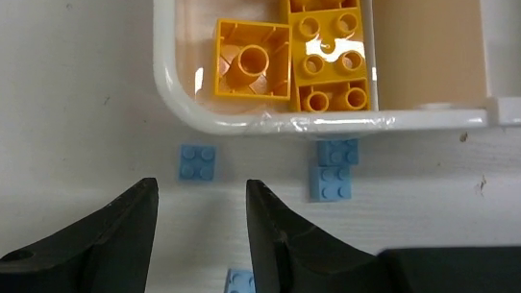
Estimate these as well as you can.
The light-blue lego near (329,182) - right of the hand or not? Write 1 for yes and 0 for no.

1

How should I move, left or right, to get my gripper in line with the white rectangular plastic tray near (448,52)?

Horizontally, the white rectangular plastic tray near (448,52) is offset from the gripper to the right.

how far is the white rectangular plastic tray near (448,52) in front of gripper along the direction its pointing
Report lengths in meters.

The along-axis distance from the fingertips to the white rectangular plastic tray near (448,52) works out to 0.027 meters.

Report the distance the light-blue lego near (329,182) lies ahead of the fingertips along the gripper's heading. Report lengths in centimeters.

Moving straight along its axis, the tool tip reaches the level of the light-blue lego near (329,182) after 1.4 centimeters.

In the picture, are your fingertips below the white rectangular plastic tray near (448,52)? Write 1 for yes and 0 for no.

1.

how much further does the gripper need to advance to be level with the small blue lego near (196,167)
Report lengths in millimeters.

The along-axis distance from the fingertips to the small blue lego near (196,167) works out to 15 millimeters.

